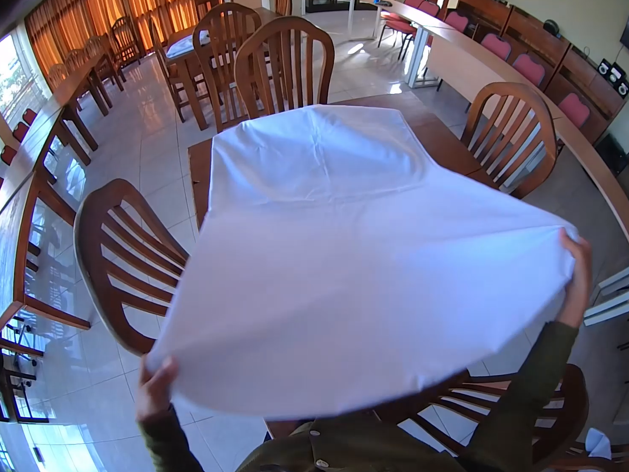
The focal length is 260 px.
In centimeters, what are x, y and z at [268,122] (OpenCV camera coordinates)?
(-16.6, -39.5, 84.8)

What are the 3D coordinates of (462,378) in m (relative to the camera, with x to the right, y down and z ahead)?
(0.536, 0.527, 0.751)

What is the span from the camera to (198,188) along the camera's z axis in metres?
0.762

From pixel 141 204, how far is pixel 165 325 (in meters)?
0.484

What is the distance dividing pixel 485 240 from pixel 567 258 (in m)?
0.163

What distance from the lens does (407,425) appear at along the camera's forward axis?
617 millimetres

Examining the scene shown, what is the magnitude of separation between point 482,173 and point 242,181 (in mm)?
877

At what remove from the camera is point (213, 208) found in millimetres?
706

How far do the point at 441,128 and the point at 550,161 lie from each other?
0.470 metres

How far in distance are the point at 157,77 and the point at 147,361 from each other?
16.844 ft

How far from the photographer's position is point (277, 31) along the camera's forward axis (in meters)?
0.784

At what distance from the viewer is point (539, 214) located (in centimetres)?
34.9

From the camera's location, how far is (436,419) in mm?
1030

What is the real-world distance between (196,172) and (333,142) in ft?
1.496

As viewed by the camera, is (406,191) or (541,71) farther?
(541,71)

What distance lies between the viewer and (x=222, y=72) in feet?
4.909

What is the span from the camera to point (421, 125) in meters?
0.930

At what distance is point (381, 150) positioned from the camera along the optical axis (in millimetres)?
798

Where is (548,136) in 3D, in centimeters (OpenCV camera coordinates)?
(80.4, -36.6, 58.8)
